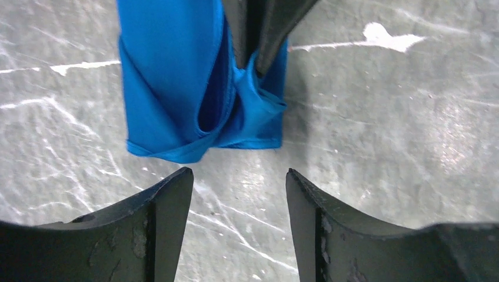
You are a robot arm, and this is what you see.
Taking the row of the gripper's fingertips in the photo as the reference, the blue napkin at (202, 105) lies above it.
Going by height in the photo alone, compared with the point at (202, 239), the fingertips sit higher.
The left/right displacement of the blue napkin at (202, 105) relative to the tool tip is 30 mm left.
